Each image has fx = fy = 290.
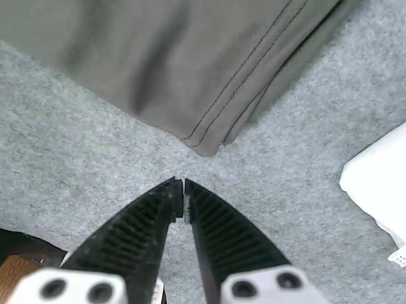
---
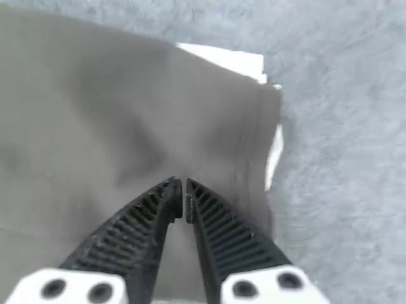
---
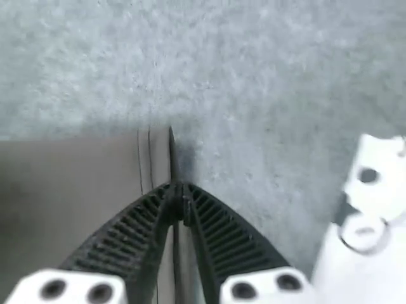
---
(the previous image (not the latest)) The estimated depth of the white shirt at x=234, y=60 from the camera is 0.19 m.
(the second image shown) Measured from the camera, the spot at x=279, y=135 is 0.20 m away.
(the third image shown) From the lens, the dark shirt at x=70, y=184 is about 0.19 m away.
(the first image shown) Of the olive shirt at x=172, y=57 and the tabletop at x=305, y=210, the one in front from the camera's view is the olive shirt.
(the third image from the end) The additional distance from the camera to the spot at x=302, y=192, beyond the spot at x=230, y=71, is 0.05 m.
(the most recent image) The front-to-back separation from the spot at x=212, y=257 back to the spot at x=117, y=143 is 0.10 m.
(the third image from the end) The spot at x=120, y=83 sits 0.19 m from the camera.
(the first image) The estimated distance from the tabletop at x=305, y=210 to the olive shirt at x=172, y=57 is 0.16 m.
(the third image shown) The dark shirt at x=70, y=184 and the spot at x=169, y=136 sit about 0.07 m from each other.
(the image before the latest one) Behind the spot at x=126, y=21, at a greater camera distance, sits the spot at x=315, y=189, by 0.04 m.
